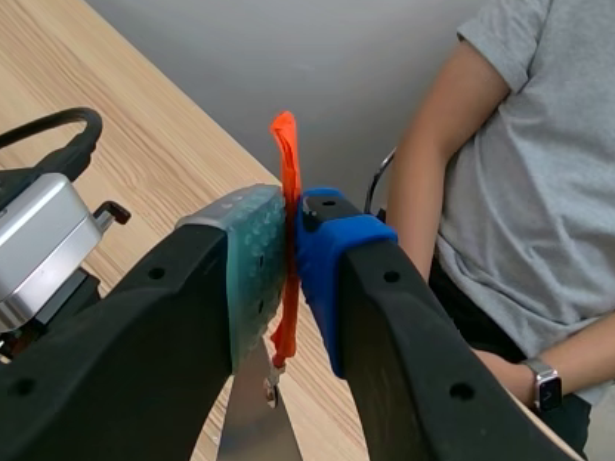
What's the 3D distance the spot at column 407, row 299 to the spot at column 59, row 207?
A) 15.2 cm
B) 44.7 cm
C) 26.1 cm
A
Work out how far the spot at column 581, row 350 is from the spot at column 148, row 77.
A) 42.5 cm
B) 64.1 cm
B
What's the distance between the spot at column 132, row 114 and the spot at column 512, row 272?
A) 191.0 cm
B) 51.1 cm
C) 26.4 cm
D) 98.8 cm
B
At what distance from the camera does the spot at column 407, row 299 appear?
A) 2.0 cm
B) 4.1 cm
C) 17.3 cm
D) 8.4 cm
D
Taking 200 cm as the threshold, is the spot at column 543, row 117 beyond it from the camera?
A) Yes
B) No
B
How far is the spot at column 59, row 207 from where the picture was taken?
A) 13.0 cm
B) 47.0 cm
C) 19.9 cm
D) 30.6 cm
C
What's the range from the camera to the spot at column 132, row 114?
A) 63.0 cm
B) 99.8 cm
A
